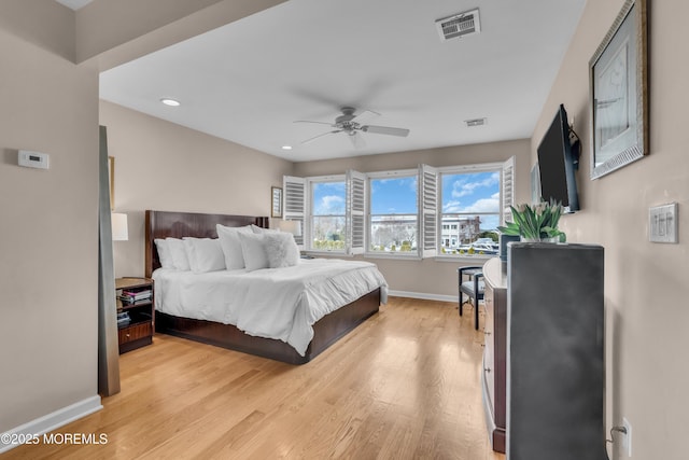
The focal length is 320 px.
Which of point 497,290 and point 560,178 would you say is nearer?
point 497,290

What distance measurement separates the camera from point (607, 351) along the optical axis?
157 centimetres

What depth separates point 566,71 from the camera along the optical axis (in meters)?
2.44

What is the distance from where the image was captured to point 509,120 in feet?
13.1

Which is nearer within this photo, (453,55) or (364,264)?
(453,55)

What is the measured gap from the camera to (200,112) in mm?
3793

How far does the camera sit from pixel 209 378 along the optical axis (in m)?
2.58

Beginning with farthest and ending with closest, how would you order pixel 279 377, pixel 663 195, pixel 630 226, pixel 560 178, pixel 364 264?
pixel 364 264 → pixel 279 377 → pixel 560 178 → pixel 630 226 → pixel 663 195

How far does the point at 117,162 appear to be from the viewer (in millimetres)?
3551

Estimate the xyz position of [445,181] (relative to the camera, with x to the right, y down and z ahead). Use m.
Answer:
(1.72, -0.83, 5.53)

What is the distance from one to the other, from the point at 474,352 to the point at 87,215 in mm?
3366

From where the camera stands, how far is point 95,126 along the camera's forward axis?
2.20 m

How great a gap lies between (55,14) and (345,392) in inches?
123

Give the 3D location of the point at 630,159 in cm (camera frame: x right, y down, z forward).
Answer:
(111, -27, 126)

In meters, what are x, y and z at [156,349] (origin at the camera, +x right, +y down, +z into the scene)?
(-1.85, 1.18, 3.19)

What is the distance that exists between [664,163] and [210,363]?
3198mm

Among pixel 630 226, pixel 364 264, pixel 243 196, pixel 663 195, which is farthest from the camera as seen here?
pixel 243 196

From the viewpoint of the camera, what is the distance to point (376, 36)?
2271mm

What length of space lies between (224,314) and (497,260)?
267 cm

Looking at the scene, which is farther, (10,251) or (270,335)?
(270,335)

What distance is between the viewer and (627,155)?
129cm

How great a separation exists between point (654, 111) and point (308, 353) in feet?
9.00

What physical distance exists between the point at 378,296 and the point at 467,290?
1.23m
